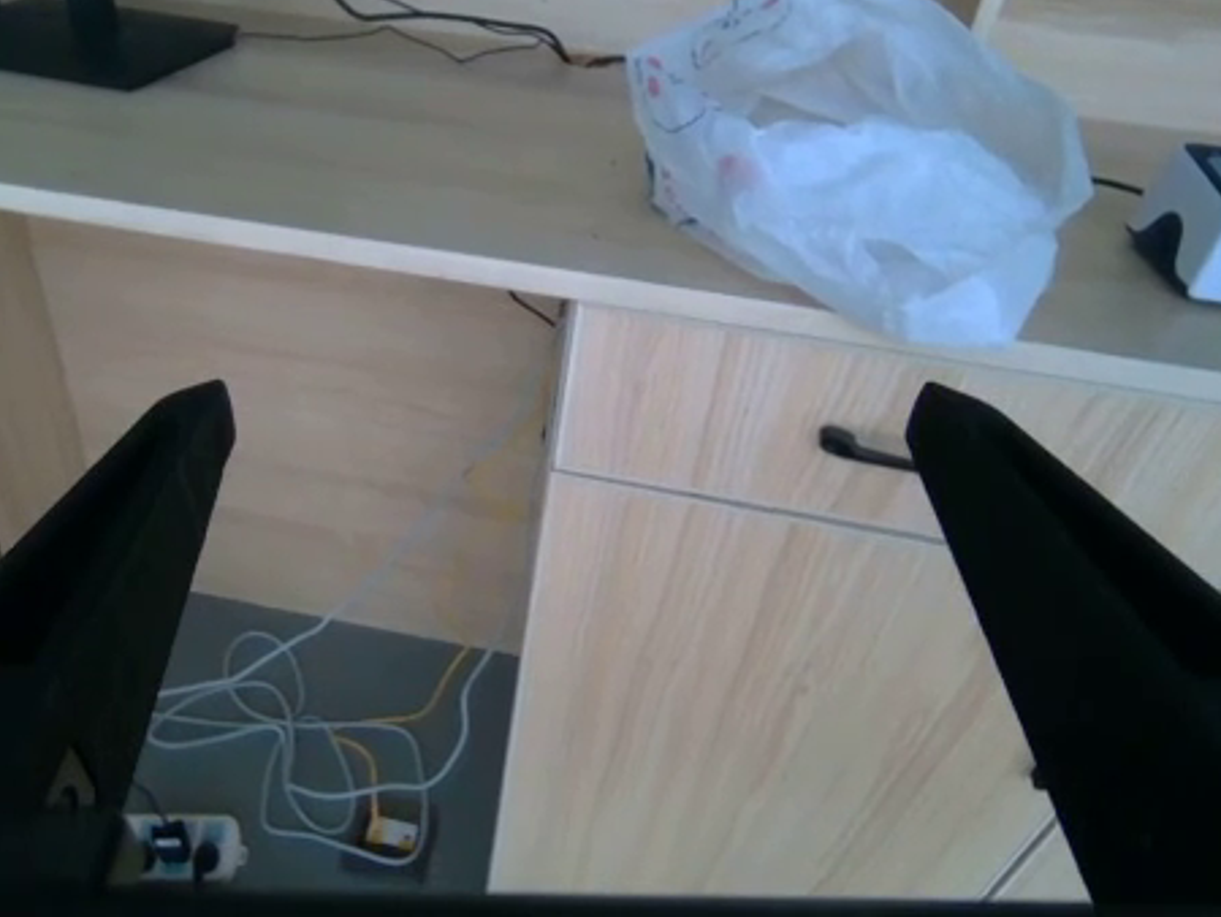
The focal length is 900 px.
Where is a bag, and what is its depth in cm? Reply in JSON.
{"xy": [869, 142], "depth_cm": 44.3}
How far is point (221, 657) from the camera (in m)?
1.381
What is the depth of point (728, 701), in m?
0.700
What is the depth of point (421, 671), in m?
1.383
